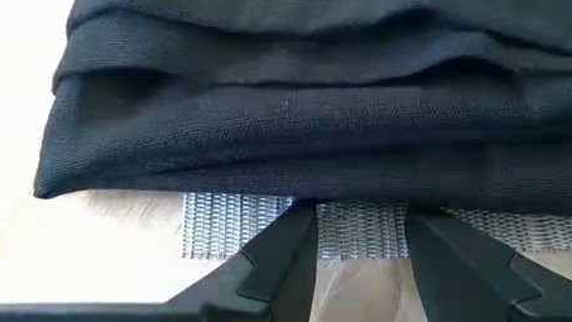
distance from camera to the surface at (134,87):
106 millimeters.
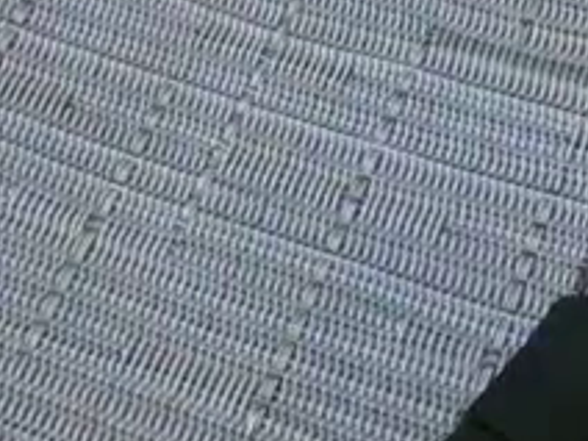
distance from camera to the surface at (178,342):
112 millimeters.
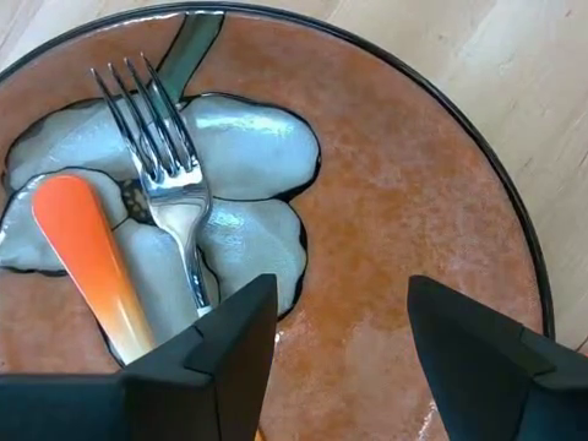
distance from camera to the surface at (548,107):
141 millimeters.
